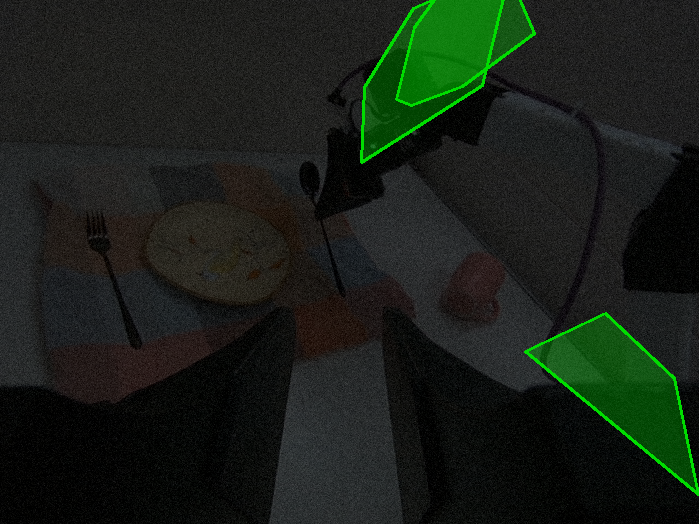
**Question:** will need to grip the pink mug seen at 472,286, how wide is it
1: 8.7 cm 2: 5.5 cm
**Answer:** 1

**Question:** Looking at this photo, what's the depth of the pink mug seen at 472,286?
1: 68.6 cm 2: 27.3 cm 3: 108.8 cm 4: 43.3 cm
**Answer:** 1

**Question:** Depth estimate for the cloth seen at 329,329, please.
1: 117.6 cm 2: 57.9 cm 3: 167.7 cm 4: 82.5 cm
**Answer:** 2

